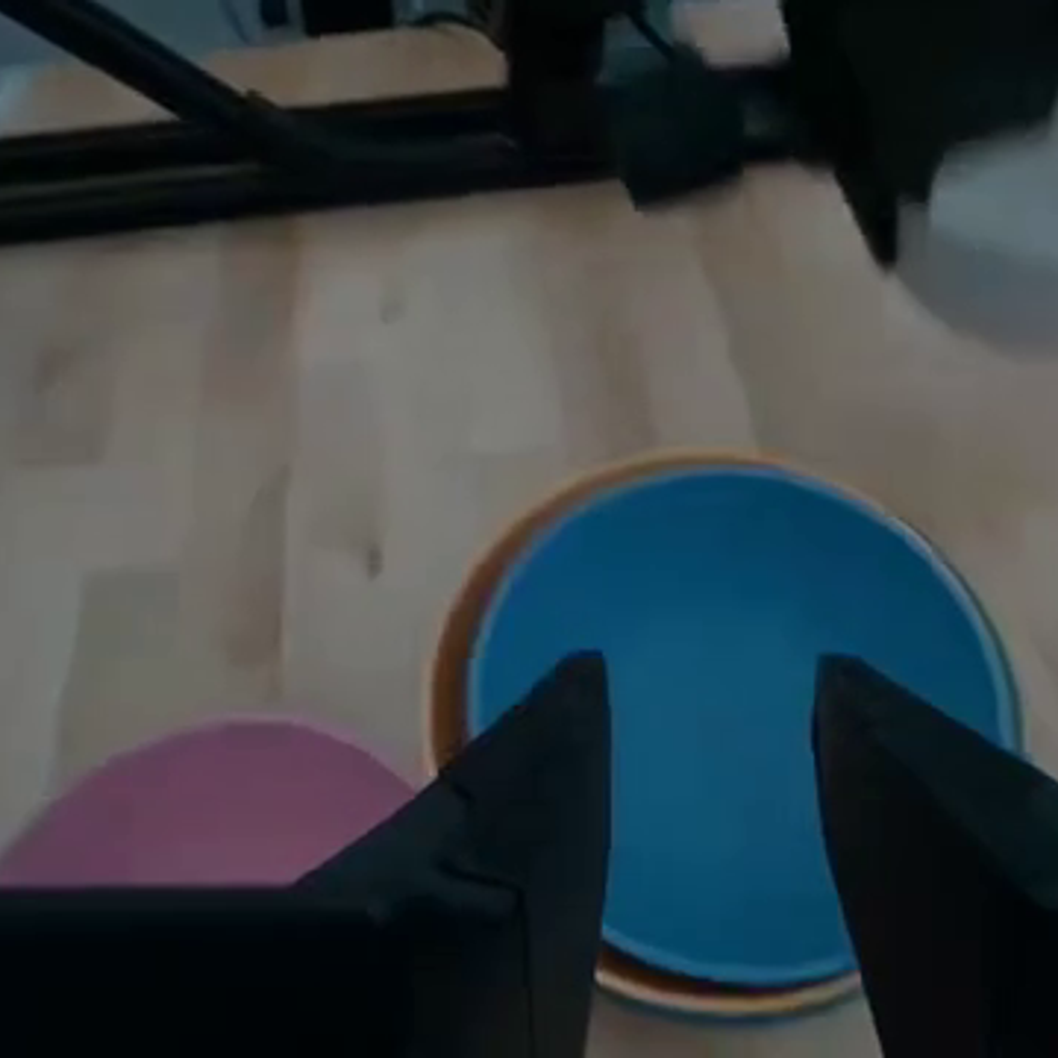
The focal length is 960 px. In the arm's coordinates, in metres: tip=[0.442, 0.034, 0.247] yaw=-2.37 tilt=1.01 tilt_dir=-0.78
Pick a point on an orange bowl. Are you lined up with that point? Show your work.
Orange bowl: pixel (633, 980)
Spot straight below the gripper: (666, 994)
Offset right in the picture ≈ -0.009 m
Offset up in the picture ≈ 0.003 m
Picture right, in the arm's axes = (cos(yaw), sin(yaw)) = (cos(-2.37), sin(-2.37)) = (-0.717, -0.697)
Picture up, in the arm's axes = (-sin(yaw), cos(yaw)) = (0.697, -0.717)
Move = offset right × picture right + offset up × picture up = -0.009 × (-0.717, -0.697) + 0.003 × (0.697, -0.717) = (0.009, 0.004) m
Target = tip + move = (0.442, 0.034) + (0.009, 0.004) = (0.451, 0.038) m
Distance to move = √(0.009² + 0.004²) = 0.010 m
Lined up (within 0.02 m)? 0.010 < 0.02, so yes
